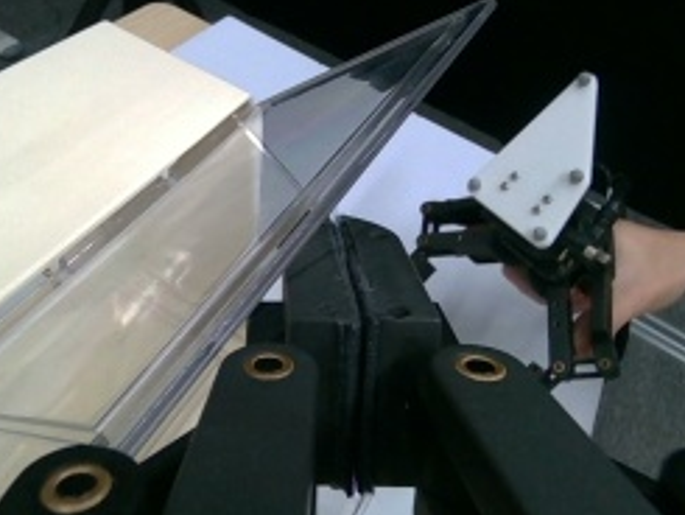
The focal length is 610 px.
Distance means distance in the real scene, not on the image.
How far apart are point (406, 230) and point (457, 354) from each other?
476mm

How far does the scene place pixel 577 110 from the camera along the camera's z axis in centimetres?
30.7

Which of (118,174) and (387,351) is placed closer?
(387,351)

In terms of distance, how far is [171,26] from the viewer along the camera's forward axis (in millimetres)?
702

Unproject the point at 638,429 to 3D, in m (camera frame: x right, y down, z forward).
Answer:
(0.608, 0.354, 1.333)

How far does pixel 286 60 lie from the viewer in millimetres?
673

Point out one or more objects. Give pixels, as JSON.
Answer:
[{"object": "clear lid", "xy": [348, 116]}]

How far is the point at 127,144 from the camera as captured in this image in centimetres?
16.8

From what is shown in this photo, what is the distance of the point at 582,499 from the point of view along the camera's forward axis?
0.05 meters

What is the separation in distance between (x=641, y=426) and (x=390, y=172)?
40.68 inches

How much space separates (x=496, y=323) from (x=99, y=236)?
1.335 ft

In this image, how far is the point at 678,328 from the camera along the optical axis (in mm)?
1535

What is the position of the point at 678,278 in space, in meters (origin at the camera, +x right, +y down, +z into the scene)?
(0.206, 0.012, 0.397)

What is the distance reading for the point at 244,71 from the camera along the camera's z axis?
64.2 centimetres

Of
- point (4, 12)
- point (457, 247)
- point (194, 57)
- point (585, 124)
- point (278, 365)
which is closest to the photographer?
point (278, 365)

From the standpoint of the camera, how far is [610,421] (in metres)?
1.33

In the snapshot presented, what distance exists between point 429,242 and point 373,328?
1.030ft

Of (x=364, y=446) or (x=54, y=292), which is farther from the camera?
(x=54, y=292)
